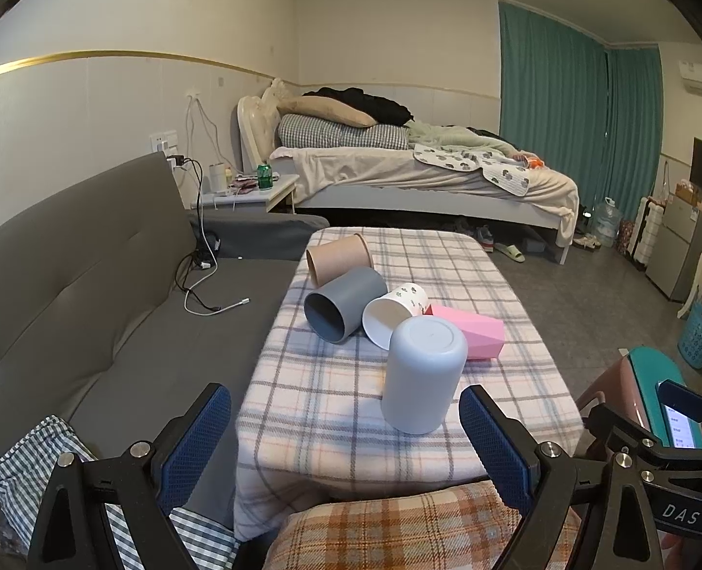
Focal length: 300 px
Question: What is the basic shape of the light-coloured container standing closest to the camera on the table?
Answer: A cylinder with rounded top edges

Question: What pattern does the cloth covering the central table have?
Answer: A plaid pattern

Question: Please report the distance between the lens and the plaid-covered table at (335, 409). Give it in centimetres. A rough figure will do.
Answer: 29 centimetres

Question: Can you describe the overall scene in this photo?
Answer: A cloth-covered table stands in the middle of a lived-in room, with a small group of cup-like containers on it, some lying on their sides. A sofa runs along the left and a bed with rumpled bedding is against the back wall, near some curtains. Dark gripper parts with blue pads reach in from the bottom of the view.

